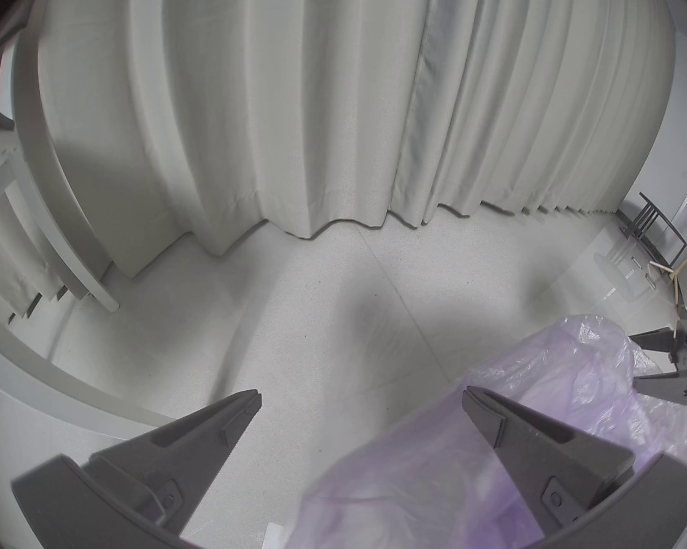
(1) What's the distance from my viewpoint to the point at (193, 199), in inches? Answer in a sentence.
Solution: Along the camera's viewing axis, the point at (193, 199) is 13.7 inches out.
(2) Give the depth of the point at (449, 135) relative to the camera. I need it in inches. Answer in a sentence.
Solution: The camera is separated from the point at (449, 135) by 15.5 inches.
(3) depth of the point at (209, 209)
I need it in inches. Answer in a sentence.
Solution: From where the picture was taken, the point at (209, 209) is about 14.8 inches away.
